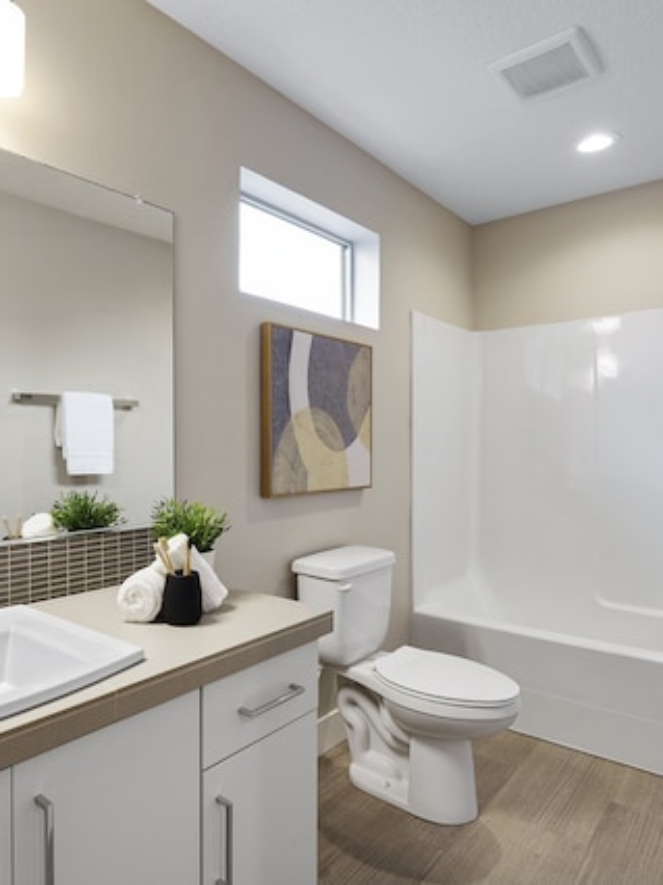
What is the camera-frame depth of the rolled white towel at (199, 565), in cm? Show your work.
Opposite edges: (158, 540), (225, 600)
True size across the line of sight: about 21.2 cm
Size in pixels = sqrt((225 - 158)^2 + (600 - 540)^2) = 90 px
Focal length: about 630 px
Depth = focal length * true size / size in pixels = 630 * 21.2 / 90 = 148.4 cm
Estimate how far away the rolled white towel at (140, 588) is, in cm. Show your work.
Opposite edges: (147, 565), (147, 623)
True size across the line of sight: about 12.8 cm
Size in pixels = 623 - 565 = 58 px
Depth = focal length * true size / size in pixels = 630 * 12.8 / 58 = 139.0 cm
